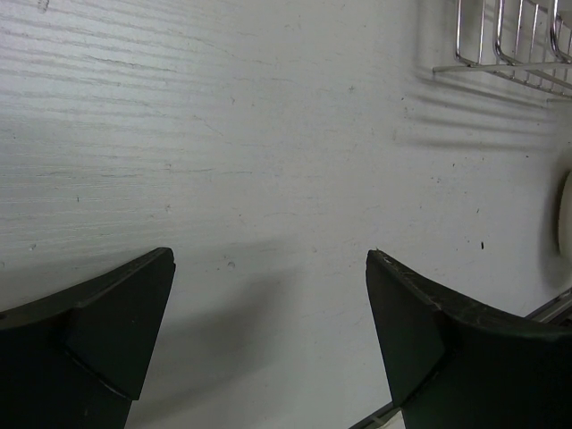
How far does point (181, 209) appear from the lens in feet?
0.494

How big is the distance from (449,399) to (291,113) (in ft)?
0.464

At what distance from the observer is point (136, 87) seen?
133mm

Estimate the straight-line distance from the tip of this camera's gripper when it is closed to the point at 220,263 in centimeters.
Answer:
2.8

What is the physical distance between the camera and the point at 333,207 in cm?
20.5

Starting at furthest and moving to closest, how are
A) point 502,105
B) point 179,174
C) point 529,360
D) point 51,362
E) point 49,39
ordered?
1. point 502,105
2. point 179,174
3. point 49,39
4. point 51,362
5. point 529,360

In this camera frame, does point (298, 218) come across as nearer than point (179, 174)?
No

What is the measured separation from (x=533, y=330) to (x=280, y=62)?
15.1 centimetres

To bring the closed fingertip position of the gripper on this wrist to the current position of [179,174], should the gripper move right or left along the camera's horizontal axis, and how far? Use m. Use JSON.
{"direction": "left", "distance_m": 0.037}

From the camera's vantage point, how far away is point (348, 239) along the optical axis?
216mm

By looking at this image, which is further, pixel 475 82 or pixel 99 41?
pixel 475 82

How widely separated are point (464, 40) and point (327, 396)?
279 mm

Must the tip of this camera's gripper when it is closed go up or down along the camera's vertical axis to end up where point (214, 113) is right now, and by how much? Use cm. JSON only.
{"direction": "up", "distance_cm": 6.2}

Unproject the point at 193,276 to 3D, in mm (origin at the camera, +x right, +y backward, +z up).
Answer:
(-39, -158, -26)

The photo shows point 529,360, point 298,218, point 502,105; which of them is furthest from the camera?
point 502,105

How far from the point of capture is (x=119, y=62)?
12.9cm

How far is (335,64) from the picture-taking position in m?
0.192

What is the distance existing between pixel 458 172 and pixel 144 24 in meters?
0.254

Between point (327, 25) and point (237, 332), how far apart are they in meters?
0.167

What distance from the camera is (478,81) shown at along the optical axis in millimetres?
289

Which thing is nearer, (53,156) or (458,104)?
(53,156)

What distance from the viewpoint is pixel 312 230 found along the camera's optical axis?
0.197 meters

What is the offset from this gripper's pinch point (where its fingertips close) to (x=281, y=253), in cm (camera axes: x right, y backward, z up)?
(0.6, -3.6, -0.2)

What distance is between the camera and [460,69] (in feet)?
0.825

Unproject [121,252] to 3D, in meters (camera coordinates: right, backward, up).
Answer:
(-0.062, -0.138, -0.014)

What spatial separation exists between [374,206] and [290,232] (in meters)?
0.070

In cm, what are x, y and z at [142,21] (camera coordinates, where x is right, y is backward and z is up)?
(-5.2, -13.2, 7.5)
